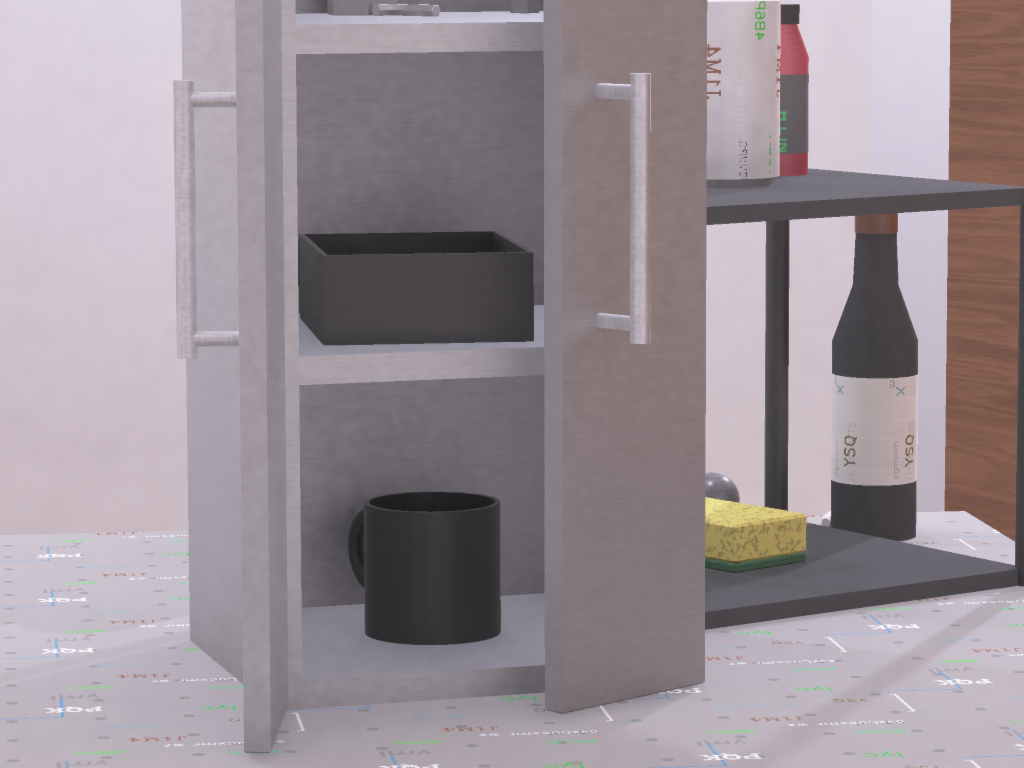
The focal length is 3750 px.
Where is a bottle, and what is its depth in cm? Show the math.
Pixel: (875, 394)
Edges: (832, 376), (917, 376)
Span in the image = 917 - 832 = 85 px
True span ~ 5.9 cm
Depth = focal length * true span / span in the image = 3750 * 5.9 / 85 = 260.3 cm
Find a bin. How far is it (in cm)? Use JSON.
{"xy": [416, 288], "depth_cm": 209.9}
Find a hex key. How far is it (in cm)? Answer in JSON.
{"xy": [405, 10], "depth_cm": 218.6}
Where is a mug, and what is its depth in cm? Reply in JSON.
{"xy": [429, 566], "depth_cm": 216.2}
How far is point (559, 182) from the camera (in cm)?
201.0
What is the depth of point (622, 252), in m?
2.05
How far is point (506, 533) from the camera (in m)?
2.32
